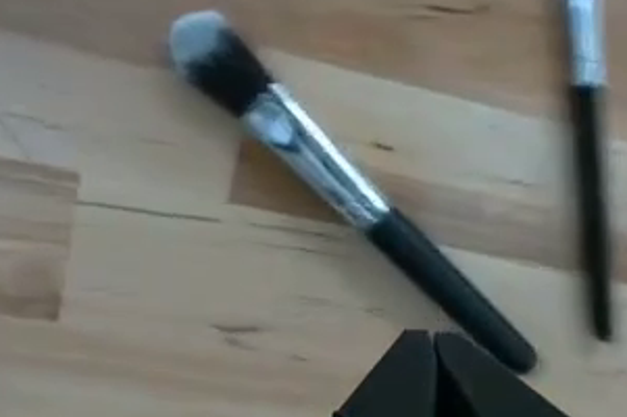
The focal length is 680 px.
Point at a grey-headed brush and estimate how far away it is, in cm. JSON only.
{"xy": [330, 182], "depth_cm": 19.5}
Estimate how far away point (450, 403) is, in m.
0.084
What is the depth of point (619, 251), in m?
0.221
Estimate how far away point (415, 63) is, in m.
0.193
